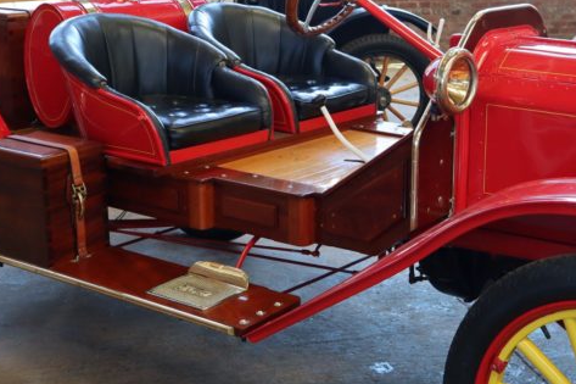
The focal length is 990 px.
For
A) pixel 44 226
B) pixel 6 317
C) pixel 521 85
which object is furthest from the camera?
pixel 6 317

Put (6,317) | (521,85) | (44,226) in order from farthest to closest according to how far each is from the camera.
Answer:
1. (6,317)
2. (44,226)
3. (521,85)

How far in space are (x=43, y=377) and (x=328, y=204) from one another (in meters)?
1.05

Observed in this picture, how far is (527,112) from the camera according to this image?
229cm

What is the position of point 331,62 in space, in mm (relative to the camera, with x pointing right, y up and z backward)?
(165, 482, -3690)

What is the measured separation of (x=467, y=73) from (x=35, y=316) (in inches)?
74.7

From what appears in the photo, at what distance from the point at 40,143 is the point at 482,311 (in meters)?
1.56

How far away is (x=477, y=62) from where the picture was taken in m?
2.36

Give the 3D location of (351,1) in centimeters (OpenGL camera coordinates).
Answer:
(17, 51, -266)

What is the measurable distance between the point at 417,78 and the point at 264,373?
10.1ft

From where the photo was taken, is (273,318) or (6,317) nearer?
(273,318)

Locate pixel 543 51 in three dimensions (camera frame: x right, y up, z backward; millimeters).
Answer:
(619, 340, -2354)

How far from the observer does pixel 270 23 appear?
3.77m

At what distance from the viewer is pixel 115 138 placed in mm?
2978

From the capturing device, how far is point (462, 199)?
2.42 metres

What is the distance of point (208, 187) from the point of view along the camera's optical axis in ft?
9.39

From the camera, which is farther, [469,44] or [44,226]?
[44,226]

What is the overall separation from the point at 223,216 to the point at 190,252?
124 centimetres

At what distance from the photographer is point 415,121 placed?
2.60m

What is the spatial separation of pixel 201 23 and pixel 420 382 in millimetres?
1544

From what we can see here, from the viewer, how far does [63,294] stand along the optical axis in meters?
3.68

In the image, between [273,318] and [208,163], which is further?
[208,163]

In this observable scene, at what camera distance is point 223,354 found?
3.14 meters
